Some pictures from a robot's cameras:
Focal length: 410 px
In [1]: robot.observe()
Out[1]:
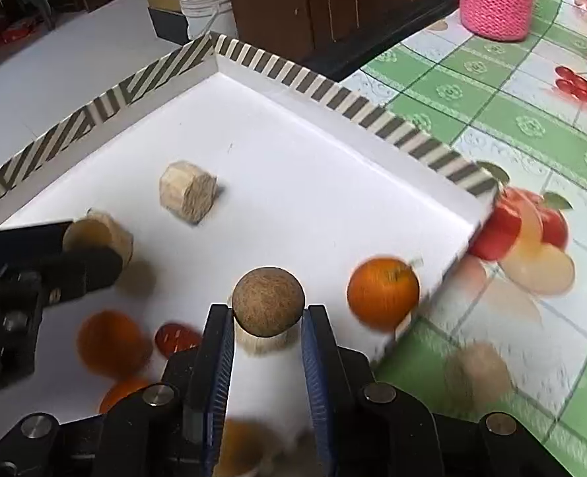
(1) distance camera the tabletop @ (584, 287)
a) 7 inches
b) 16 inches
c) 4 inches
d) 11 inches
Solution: a) 7 inches
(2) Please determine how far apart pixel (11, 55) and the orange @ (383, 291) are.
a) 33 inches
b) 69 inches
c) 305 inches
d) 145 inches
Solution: d) 145 inches
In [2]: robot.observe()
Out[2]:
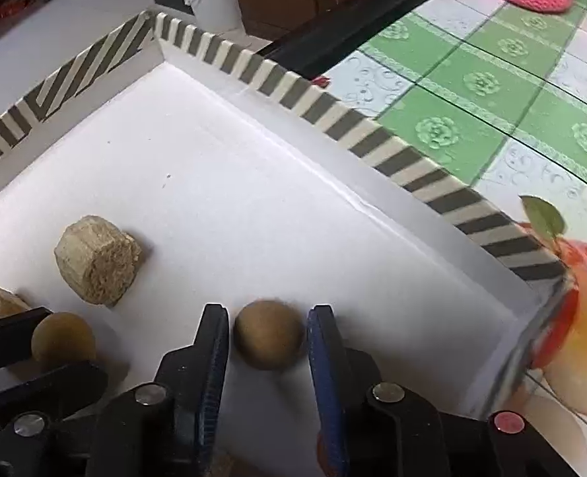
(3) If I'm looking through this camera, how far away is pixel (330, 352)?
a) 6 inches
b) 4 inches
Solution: b) 4 inches
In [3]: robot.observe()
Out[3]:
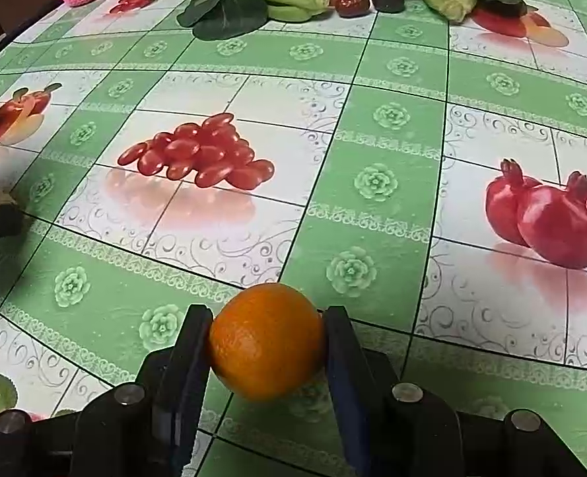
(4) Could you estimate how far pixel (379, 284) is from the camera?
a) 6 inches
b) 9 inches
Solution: a) 6 inches
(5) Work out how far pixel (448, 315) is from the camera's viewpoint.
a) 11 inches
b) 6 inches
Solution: b) 6 inches
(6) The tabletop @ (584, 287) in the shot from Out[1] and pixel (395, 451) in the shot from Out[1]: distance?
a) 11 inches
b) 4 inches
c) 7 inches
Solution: c) 7 inches
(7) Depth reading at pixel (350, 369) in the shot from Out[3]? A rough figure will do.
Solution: 4 inches
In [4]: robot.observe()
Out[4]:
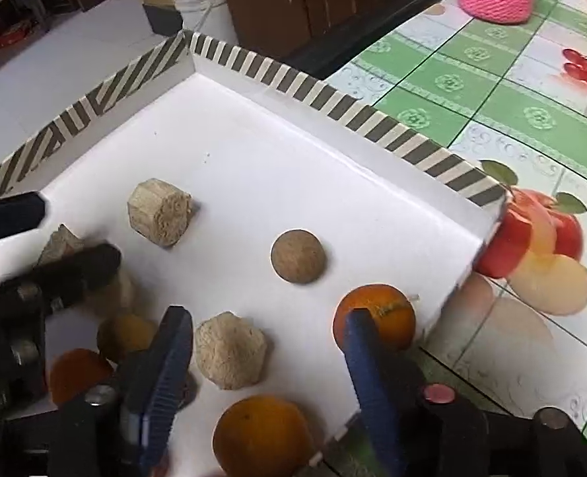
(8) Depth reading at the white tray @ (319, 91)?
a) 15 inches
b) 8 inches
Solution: b) 8 inches
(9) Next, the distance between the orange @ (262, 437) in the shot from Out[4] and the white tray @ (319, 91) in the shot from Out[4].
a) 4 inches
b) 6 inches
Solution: b) 6 inches
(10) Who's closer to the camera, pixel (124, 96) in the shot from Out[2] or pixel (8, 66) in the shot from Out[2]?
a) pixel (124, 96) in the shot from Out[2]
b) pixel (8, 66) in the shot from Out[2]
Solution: a) pixel (124, 96) in the shot from Out[2]
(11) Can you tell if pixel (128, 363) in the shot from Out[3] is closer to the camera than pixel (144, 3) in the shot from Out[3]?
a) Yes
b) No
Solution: a) Yes
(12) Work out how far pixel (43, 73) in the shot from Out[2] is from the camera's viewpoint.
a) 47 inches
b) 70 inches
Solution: b) 70 inches
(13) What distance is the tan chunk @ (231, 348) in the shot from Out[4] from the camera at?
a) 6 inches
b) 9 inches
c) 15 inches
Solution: a) 6 inches
